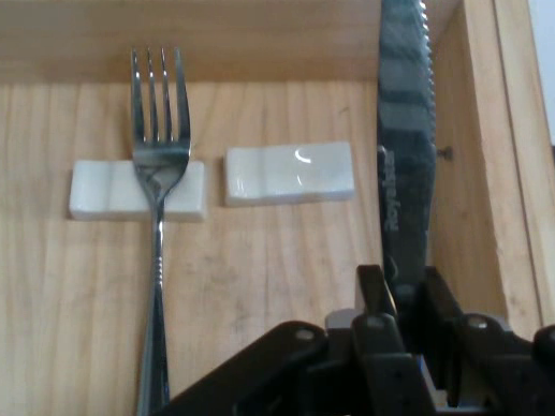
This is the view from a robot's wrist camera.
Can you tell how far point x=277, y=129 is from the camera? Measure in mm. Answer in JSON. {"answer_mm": 401}
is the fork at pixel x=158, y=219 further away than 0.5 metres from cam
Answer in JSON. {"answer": false}
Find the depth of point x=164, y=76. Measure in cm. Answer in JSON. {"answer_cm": 36.7}
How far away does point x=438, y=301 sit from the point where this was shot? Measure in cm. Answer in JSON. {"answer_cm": 15.7}
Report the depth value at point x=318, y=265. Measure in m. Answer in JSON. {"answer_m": 0.378}
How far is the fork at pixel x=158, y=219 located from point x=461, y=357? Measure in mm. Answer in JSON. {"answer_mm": 256}
